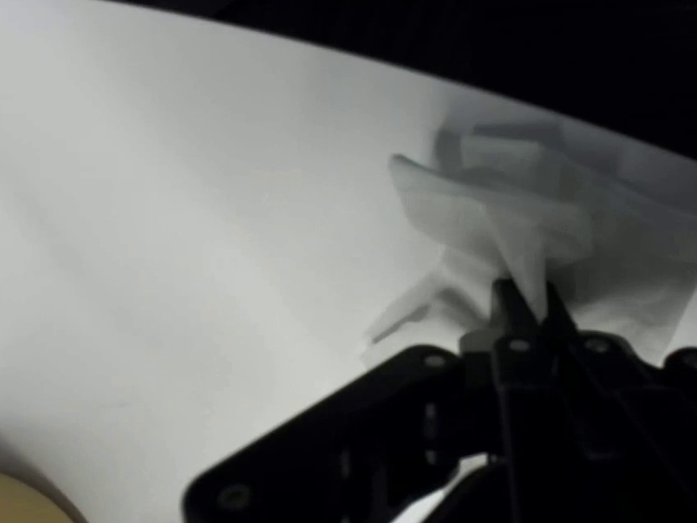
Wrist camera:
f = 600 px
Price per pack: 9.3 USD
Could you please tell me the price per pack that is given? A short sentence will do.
The price per pack is 9.3 USD.
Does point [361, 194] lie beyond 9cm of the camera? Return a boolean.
true
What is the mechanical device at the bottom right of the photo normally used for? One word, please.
Gripping
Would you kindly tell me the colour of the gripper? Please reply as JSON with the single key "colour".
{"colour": "black"}
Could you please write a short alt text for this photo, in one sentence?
A robotic gripper pinches a crumpled, thin sheet above a pale surface.
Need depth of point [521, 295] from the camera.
15.3cm from the camera.
